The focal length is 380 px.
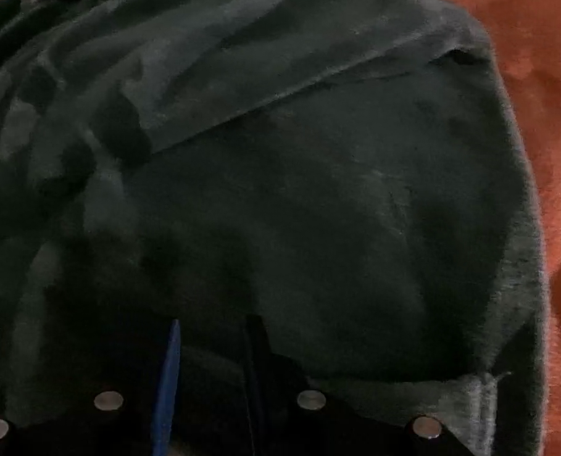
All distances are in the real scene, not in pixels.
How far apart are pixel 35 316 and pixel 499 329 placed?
0.704ft

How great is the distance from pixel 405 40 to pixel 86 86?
0.170m

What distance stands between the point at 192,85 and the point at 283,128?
50mm

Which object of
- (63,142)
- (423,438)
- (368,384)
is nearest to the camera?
(423,438)

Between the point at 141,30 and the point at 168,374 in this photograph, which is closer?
the point at 168,374

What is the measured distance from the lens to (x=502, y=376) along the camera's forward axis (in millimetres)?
119

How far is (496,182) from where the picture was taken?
0.491 ft

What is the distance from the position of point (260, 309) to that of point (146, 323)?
5.1 cm

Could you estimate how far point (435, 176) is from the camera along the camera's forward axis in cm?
15.8

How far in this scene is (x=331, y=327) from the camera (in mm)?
144

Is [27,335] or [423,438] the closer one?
[423,438]

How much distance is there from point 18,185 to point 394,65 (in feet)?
0.720

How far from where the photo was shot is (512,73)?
0.186 meters

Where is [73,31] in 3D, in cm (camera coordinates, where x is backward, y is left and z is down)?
(-19.2, 12.6, -12.8)

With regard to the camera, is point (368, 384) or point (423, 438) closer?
point (423, 438)

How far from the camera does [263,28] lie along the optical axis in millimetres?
175

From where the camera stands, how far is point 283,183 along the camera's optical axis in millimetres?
170

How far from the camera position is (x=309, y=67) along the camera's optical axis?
0.167 meters

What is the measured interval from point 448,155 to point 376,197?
0.042 meters

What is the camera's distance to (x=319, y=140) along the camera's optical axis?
6.87 inches

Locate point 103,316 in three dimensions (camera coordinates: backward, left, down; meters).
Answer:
(-0.158, 0.080, 0.041)

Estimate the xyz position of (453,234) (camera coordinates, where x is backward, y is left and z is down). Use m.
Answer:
(-0.146, -0.073, 0.003)

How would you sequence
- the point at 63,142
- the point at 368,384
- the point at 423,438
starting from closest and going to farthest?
the point at 423,438, the point at 368,384, the point at 63,142
